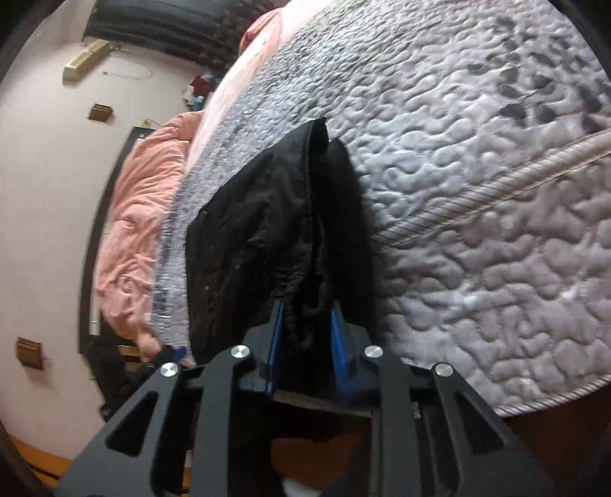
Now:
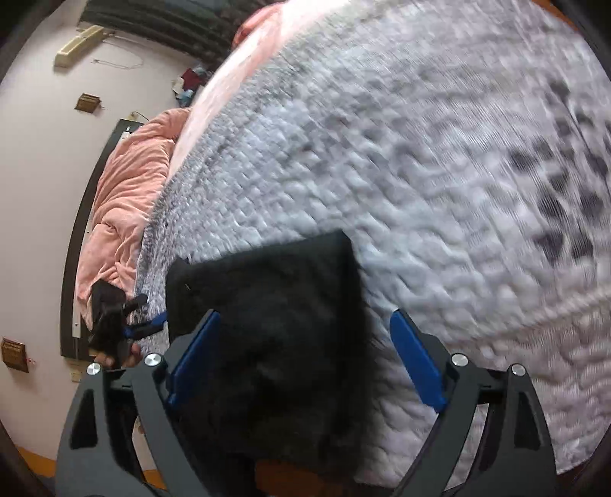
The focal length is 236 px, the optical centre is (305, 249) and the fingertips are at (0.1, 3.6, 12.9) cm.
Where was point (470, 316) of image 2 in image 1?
[462, 180]
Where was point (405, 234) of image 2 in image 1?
[396, 137]
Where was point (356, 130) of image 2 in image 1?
[349, 81]
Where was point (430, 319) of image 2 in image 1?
[428, 192]
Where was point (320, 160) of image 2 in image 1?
[323, 109]
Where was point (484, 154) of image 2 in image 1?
[448, 72]
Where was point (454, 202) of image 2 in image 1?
[431, 106]
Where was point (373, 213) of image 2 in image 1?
[369, 132]
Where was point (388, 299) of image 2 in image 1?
[390, 188]
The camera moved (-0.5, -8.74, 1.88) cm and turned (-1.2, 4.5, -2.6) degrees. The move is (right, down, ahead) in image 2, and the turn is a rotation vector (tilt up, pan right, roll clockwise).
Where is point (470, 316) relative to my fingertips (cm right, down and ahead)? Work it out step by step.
In image 1: (462, 180)
Lens distortion: too large to triangulate
Depth by eye ≈ 12.0 cm
Right of the camera ≈ 10.6 cm
Down from the camera ≈ 4.3 cm
From the fingertips = (right, down, depth) − fingertips = (10.6, 4.3, 12.0) − (0.1, 3.6, 12.9) = (10.5, 0.7, -0.9) cm
If I closed now, would that point be between the fingertips? no
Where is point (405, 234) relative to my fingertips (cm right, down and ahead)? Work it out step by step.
In image 1: (396, 137)
Lens distortion: too large to triangulate
Depth by eye ≈ 16.2 cm
Right of the camera ≈ 7.3 cm
Down from the camera ≈ -1.1 cm
From the fingertips = (right, down, depth) − fingertips = (7.3, -1.1, 16.2) − (0.1, 3.6, 12.9) = (7.2, -4.7, 3.3) cm
If I closed now, would that point be between the fingertips? no
